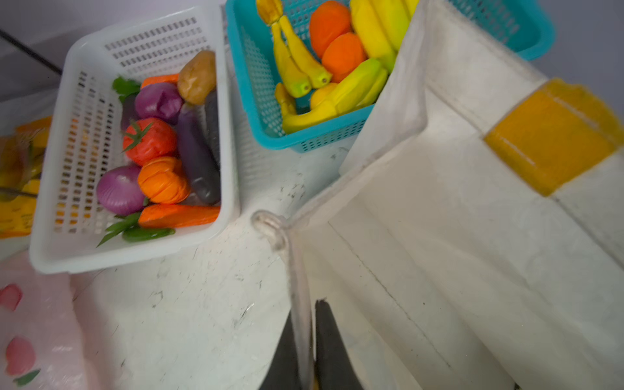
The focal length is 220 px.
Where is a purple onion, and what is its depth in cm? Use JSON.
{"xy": [118, 191], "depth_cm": 31.6}
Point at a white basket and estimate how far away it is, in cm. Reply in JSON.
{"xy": [139, 50], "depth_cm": 37.5}
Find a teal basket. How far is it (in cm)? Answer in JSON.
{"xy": [514, 20], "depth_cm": 25.8}
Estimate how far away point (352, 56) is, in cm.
31.4
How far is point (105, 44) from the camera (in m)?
0.362
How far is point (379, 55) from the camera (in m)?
0.302
